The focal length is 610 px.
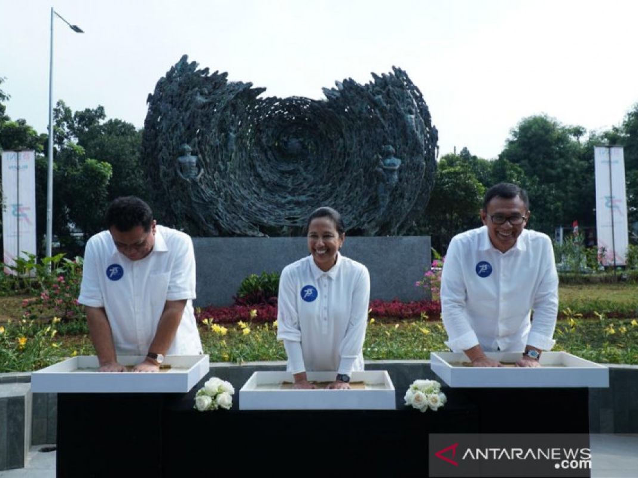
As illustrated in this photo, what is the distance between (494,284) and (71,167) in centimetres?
3191

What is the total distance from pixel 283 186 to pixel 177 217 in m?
2.26

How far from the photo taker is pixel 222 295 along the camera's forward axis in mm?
11604

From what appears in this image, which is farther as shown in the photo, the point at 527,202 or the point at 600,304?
the point at 600,304

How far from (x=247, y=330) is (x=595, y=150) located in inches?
731

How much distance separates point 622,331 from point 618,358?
1535mm

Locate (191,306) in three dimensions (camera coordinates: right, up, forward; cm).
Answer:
(-73, -39, 352)

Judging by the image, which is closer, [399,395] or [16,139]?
[399,395]

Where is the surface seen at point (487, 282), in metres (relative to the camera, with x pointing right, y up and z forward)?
(0.89, -0.23, 3.23)

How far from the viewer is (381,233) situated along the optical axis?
12420 mm

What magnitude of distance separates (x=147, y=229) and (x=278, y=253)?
8.82 metres

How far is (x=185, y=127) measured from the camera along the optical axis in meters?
11.5

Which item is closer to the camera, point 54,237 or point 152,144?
point 152,144

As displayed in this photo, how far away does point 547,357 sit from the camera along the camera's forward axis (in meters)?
2.97

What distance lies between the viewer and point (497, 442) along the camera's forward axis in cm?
258

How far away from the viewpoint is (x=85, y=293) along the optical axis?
3187mm

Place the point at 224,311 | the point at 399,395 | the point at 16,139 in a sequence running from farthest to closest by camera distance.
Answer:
the point at 16,139 → the point at 224,311 → the point at 399,395

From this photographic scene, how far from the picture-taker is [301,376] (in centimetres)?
284

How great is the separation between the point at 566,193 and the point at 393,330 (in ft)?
118

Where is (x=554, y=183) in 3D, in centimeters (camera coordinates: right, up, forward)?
(1570, 369, 4085)

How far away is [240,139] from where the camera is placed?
40.6 feet

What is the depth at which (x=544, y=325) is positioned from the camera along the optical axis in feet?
10.2

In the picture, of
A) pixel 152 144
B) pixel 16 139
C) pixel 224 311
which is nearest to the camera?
pixel 224 311
